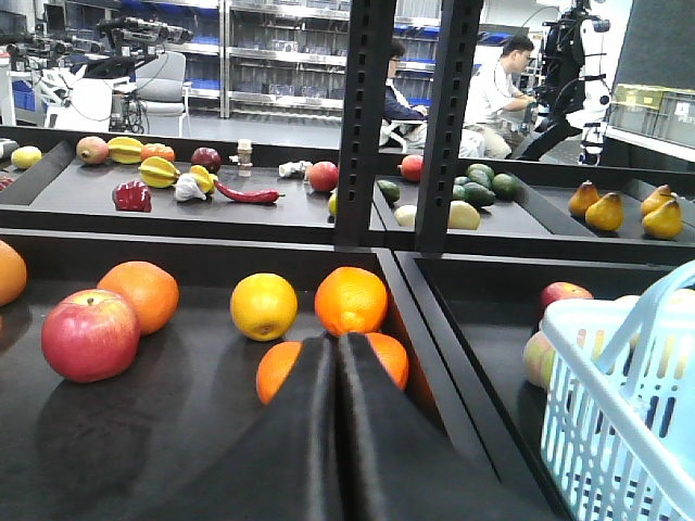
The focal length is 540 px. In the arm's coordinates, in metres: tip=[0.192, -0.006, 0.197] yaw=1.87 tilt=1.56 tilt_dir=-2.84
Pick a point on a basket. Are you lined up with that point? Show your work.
Basket: pixel (619, 423)
Spot straight below the gripper: below the picture
Gap right in the picture ≈ 0.202 m
Gap up in the picture ≈ 0.171 m
Picture right, in the arm's axes = (cos(yaw), sin(yaw)) = (cos(1.87), sin(1.87)) = (-0.295, 0.956)
Picture up, in the arm's axes = (-sin(yaw), cos(yaw)) = (-0.956, -0.295)
Move = gap right * picture right + gap up * picture up = 0.202 * (-0.295, 0.956) + 0.171 * (-0.956, -0.295) = (-0.223, 0.143) m
Goal = tip + move = (0.192, -0.006) + (-0.223, 0.143) = (-0.031, 0.137) m
Length of the move = sqrt((-0.223)^2 + 0.143^2) = 0.265 m
Lined up (within 0.02 m)? 0.265 >= 0.02, so no
